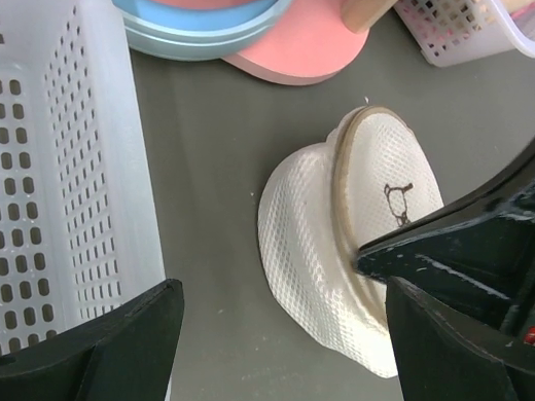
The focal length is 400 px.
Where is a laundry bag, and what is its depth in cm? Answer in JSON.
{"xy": [347, 189], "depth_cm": 24.2}
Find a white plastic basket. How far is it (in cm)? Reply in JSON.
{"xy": [458, 25], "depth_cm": 36.0}
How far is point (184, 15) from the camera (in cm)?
24.9
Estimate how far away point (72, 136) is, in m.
0.21
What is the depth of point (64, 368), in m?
0.07
